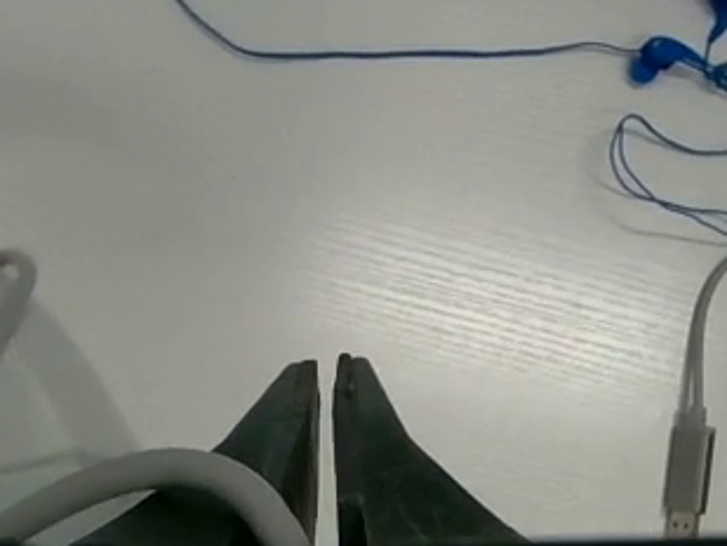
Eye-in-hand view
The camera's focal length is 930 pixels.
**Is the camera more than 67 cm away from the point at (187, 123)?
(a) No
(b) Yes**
a

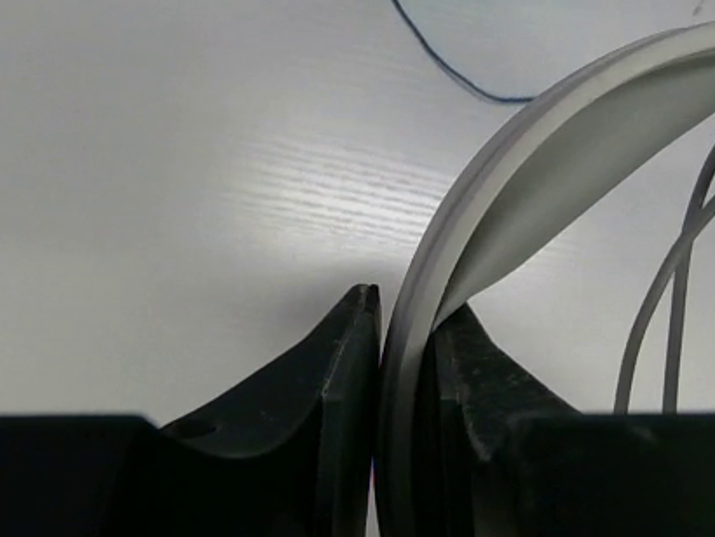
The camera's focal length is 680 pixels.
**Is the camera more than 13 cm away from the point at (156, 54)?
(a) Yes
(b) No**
a

